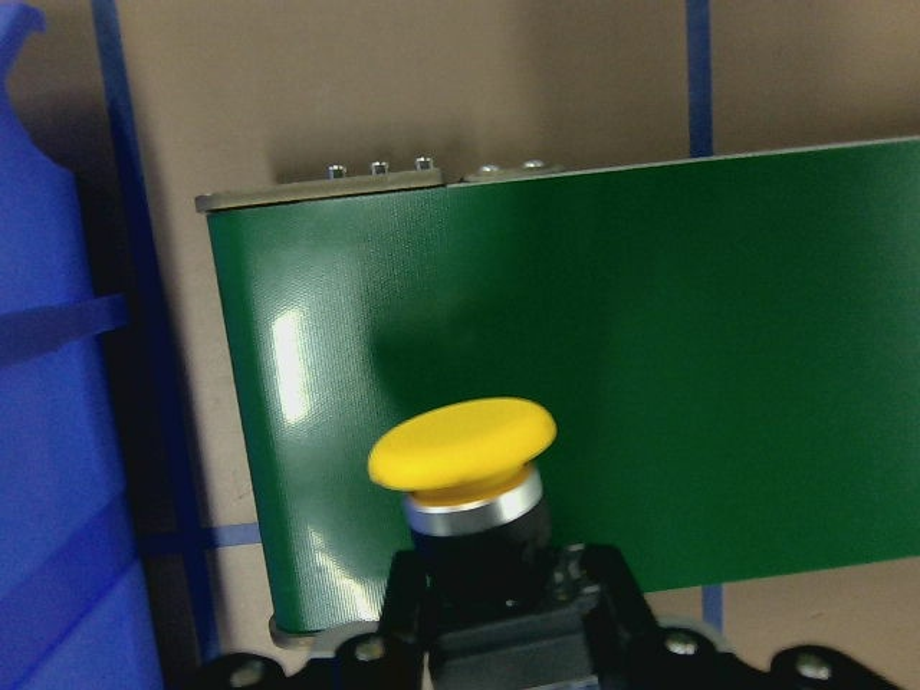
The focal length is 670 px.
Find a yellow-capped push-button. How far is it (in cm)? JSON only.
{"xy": [465, 452], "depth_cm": 14.1}
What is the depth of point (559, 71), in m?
0.277
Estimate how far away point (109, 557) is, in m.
0.274
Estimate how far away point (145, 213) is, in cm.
27.9
